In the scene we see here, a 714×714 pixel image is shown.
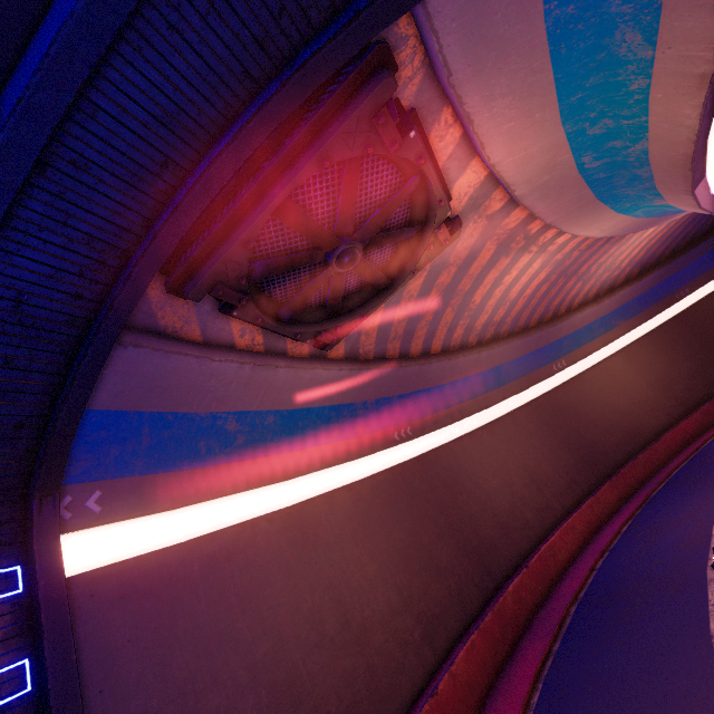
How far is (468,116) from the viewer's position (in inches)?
289

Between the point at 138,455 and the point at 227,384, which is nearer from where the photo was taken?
the point at 138,455

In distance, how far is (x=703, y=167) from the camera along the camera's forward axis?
30.7ft

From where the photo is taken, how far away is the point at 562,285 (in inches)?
892

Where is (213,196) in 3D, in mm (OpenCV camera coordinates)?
(-2524, -2818, 6285)

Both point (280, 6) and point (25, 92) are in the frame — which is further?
point (280, 6)

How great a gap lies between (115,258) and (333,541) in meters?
10.4

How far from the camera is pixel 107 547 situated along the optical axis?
7891 millimetres

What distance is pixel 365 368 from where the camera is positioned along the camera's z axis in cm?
1473

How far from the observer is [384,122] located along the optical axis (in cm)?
629

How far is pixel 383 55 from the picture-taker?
575 cm

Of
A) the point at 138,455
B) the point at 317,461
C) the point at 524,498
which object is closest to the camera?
the point at 138,455

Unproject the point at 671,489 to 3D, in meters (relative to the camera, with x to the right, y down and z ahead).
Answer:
(16.49, 6.94, 18.75)

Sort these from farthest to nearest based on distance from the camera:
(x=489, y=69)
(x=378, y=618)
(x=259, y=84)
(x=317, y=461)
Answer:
(x=317, y=461) > (x=378, y=618) > (x=489, y=69) > (x=259, y=84)

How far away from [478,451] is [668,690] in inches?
509

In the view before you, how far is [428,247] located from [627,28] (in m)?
5.29

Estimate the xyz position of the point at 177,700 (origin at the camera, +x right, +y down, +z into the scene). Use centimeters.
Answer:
(-343, 657, 684)

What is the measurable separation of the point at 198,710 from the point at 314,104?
11614 millimetres

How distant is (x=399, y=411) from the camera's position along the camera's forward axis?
704 inches

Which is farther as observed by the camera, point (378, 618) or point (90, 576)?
point (378, 618)

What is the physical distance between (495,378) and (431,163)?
1856 cm

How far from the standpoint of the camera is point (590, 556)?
16422 millimetres

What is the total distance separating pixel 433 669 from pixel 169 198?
1459 centimetres
